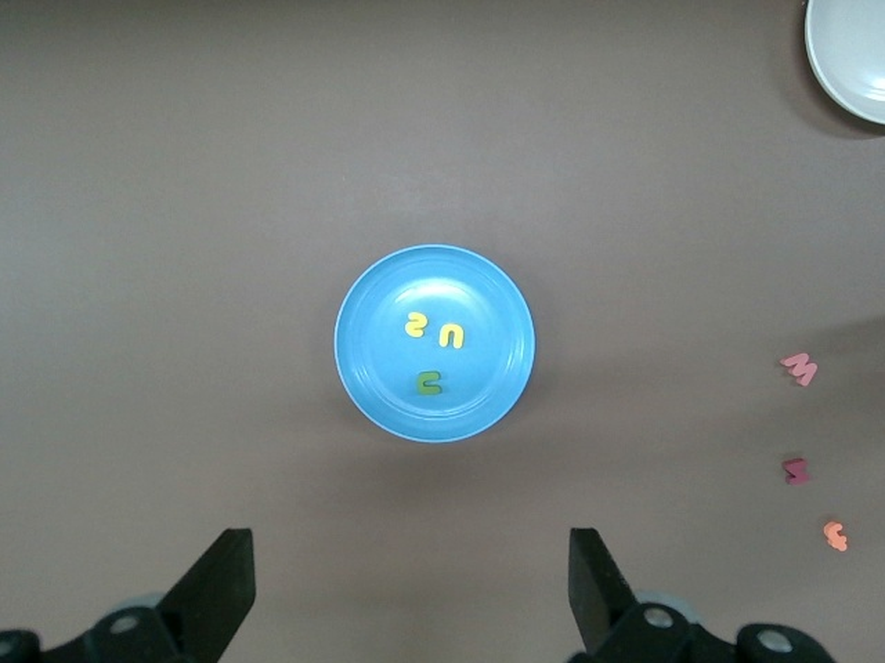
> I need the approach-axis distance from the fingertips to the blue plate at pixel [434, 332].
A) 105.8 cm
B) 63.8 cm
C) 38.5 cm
C
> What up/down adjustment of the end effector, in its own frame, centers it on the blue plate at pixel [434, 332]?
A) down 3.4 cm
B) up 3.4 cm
B
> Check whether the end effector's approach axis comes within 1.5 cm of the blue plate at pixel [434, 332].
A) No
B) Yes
A
